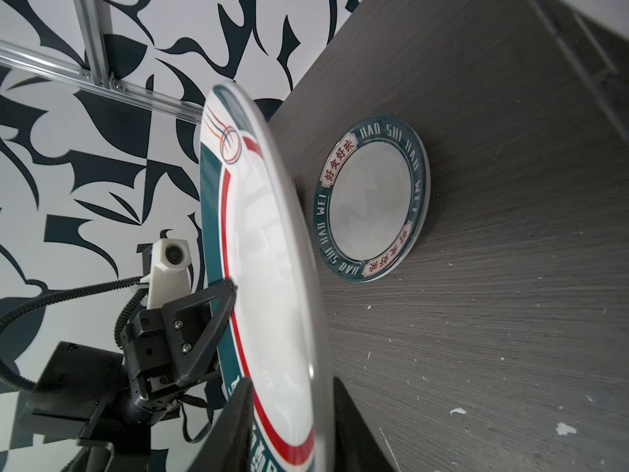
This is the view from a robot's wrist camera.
Query: Given the point at (419, 145) and the teal-lettered plate at (371, 196), return the one farther from the camera.
Result: the teal-lettered plate at (371, 196)
Query: Can you tell if the point at (167, 185) is closer to the camera than the point at (563, 386)? Yes or no?
Result: no
Query: Of the point at (194, 117) and the point at (352, 144), which is a longer way from the camera?
Result: the point at (194, 117)
